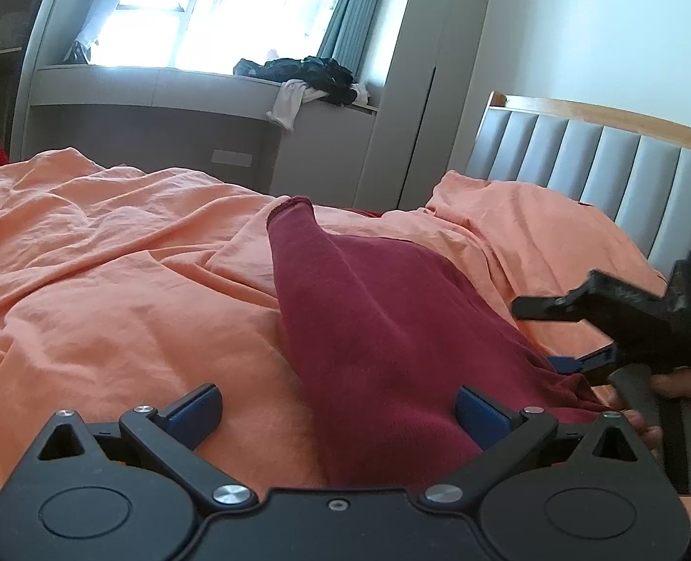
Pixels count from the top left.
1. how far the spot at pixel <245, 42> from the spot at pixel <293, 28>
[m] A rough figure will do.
Approx. 0.4 m.
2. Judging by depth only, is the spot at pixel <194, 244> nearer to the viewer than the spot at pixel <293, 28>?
Yes.
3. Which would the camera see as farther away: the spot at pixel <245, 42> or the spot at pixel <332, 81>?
The spot at pixel <245, 42>.
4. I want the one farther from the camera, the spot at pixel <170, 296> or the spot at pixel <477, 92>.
The spot at pixel <477, 92>.
